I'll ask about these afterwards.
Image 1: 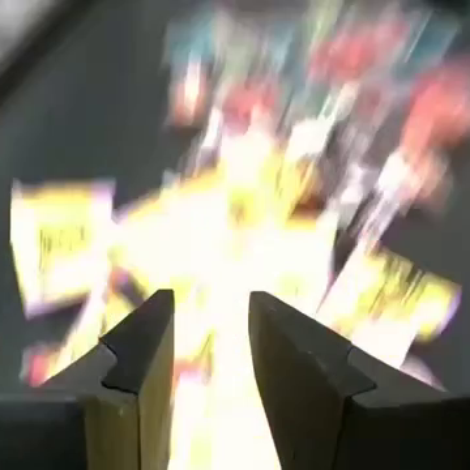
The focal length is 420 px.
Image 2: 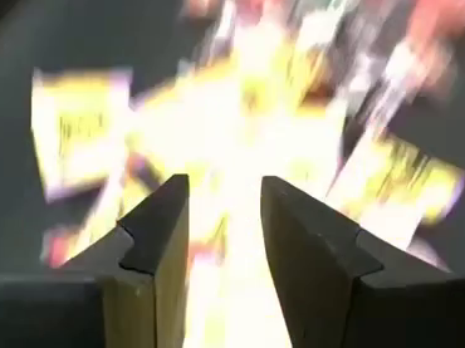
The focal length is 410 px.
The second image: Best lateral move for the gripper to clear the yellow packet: right.
